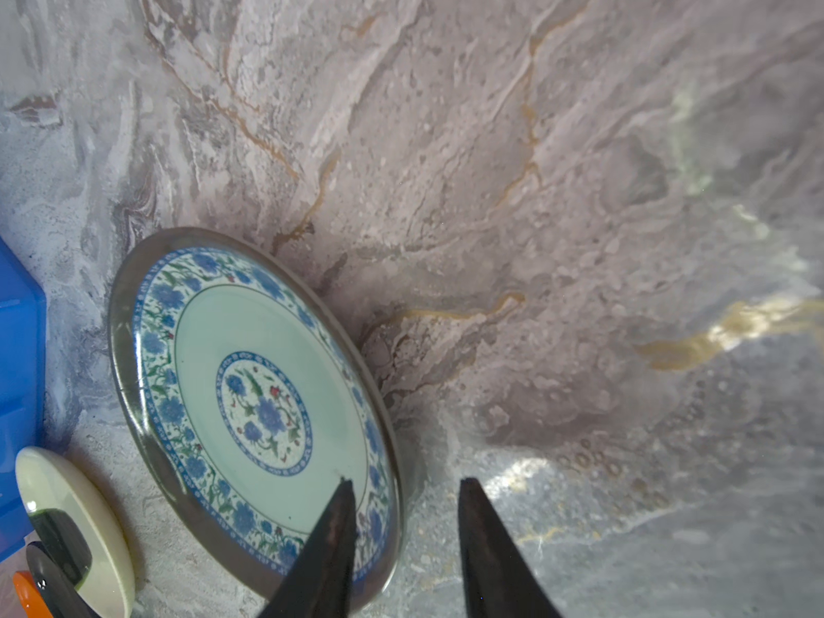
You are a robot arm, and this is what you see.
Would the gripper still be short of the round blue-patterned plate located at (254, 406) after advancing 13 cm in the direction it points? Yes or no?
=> No.
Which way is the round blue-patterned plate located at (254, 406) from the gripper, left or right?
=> left
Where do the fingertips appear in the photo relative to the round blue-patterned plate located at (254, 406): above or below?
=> Below.
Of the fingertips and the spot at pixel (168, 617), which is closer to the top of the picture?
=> The fingertips.
